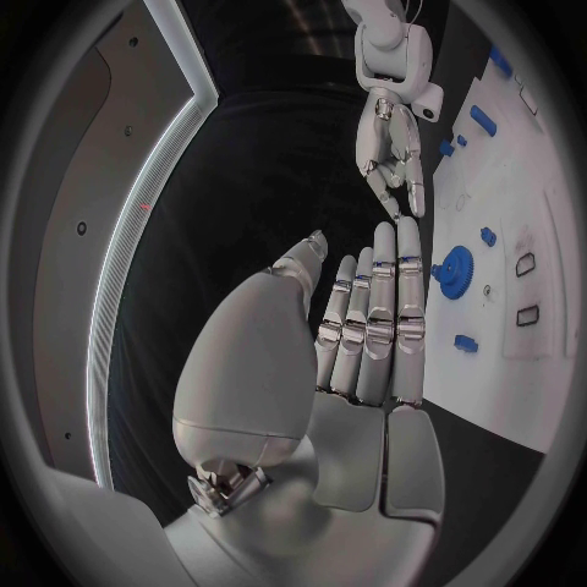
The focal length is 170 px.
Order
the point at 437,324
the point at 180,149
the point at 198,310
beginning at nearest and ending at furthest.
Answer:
the point at 437,324 → the point at 198,310 → the point at 180,149

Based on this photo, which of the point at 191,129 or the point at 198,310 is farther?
the point at 191,129

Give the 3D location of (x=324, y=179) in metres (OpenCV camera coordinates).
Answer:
(0.126, -0.408, 0.667)

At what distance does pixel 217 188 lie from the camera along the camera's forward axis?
75.4cm

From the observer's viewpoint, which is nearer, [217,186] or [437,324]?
[437,324]

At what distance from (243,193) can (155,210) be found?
0.755m

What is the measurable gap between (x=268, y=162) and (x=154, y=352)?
94.3cm

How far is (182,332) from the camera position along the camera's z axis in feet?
1.998

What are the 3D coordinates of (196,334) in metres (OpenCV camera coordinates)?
(-0.406, 0.131, 0.599)

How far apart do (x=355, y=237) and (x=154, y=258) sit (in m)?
1.051

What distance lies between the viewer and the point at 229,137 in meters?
0.868

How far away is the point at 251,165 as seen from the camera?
2.463 feet

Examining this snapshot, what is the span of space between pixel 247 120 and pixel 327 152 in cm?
66.1

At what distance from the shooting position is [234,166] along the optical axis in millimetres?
772

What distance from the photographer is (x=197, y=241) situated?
69.5cm

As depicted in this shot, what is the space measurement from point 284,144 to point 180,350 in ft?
3.105

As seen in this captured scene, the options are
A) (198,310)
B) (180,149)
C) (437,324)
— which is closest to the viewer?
(437,324)

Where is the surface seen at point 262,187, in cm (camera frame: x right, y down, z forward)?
(-15.7, -39.2, 70.1)

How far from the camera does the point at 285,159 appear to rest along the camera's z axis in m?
0.724

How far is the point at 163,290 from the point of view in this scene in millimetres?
677

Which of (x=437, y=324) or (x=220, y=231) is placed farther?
(x=220, y=231)

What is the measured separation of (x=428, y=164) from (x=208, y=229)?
84.5 centimetres

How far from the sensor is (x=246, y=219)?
2.208 ft
